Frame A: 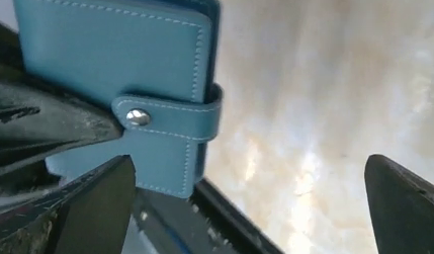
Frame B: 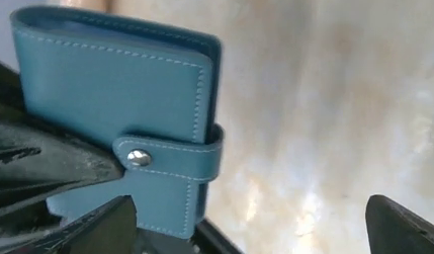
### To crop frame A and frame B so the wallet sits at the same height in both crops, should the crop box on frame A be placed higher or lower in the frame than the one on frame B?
higher

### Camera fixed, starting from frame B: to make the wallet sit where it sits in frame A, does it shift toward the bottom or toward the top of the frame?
toward the top

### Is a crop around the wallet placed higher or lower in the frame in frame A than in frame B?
higher

